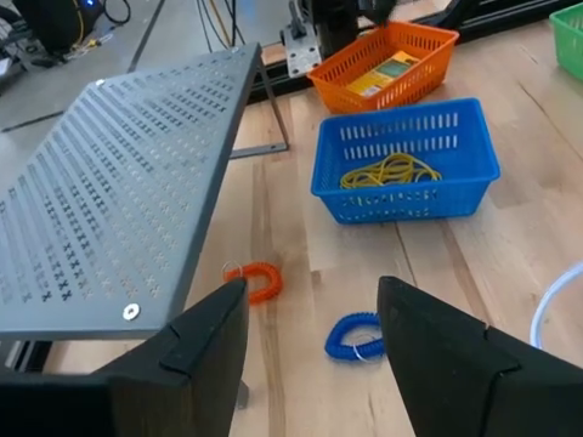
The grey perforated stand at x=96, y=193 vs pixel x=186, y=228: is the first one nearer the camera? No
